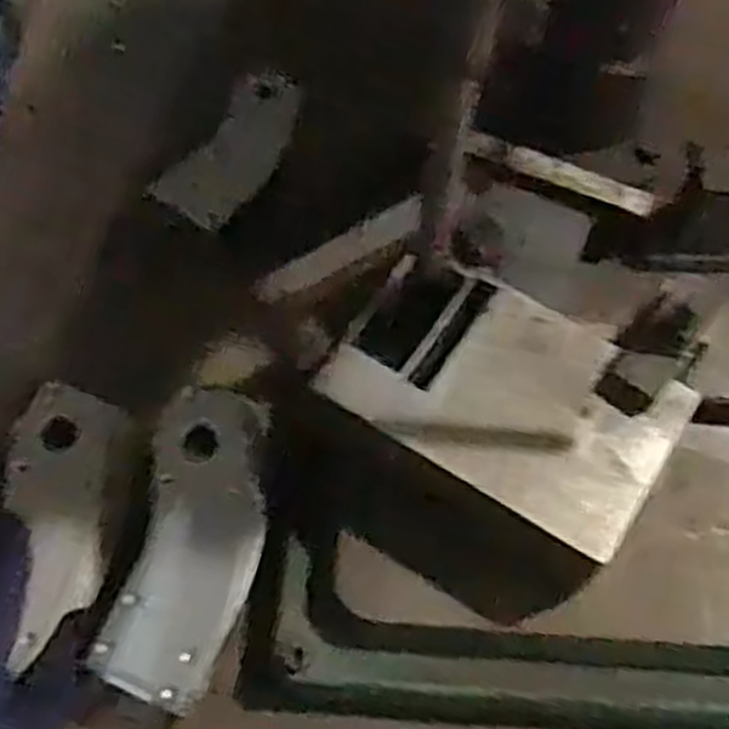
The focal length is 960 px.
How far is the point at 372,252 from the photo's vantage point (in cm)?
54.8

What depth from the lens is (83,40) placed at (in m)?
0.814

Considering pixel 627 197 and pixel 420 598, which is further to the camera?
pixel 627 197

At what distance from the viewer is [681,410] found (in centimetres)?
51.9

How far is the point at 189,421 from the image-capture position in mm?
580

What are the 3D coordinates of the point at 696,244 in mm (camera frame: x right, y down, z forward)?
(223, -80, 636)

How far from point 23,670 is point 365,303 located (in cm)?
27.5

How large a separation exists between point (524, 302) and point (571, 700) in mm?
237

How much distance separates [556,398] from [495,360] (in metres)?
0.040

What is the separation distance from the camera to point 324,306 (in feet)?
1.757

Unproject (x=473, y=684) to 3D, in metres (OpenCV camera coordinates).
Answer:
(0.066, 0.191, 0.560)

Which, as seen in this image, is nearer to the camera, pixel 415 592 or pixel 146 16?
pixel 415 592

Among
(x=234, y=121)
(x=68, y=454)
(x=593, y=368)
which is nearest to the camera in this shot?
(x=593, y=368)

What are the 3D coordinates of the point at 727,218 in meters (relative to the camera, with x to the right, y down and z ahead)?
(0.241, -0.096, 0.629)

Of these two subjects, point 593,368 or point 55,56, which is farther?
point 55,56

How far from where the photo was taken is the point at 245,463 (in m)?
0.575

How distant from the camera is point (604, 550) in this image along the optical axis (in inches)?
19.12

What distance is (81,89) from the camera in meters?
0.801

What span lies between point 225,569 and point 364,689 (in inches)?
4.39

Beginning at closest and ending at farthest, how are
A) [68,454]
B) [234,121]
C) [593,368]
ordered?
1. [593,368]
2. [68,454]
3. [234,121]

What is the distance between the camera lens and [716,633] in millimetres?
546

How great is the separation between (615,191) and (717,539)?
0.752 feet

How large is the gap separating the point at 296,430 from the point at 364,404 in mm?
108
